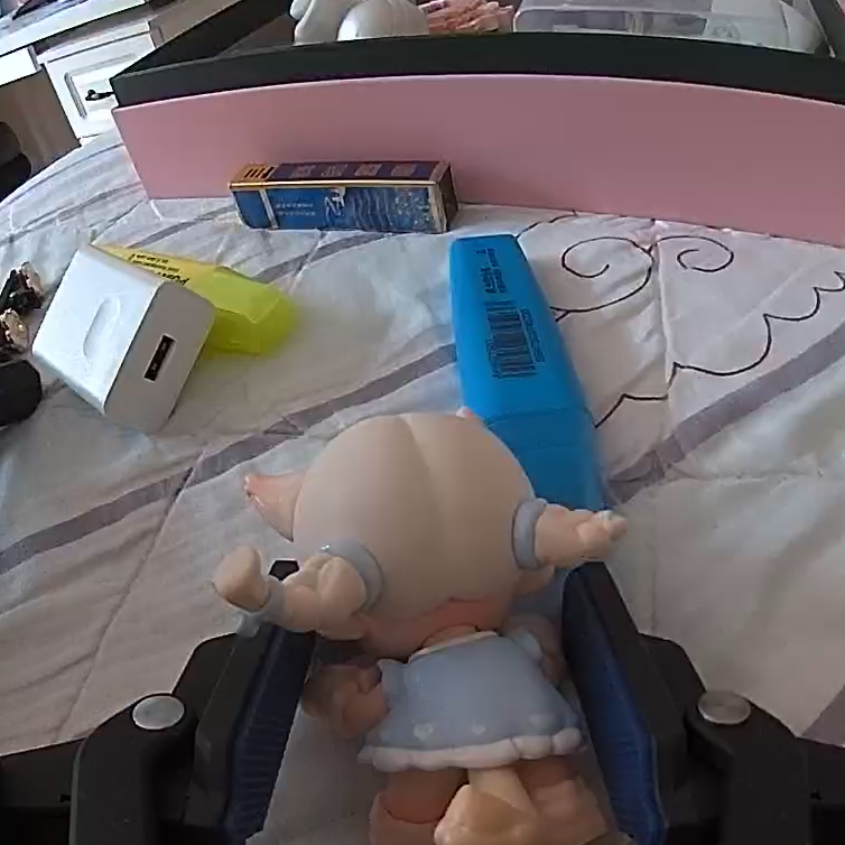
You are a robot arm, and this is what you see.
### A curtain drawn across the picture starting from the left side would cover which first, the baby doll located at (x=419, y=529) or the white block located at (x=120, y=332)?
The white block

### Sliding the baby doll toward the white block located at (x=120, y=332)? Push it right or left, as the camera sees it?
Left

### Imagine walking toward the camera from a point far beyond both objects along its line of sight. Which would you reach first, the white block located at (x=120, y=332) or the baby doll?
The white block

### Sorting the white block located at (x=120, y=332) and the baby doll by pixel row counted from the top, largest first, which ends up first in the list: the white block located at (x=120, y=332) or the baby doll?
The baby doll

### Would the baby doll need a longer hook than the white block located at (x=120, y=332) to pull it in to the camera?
No

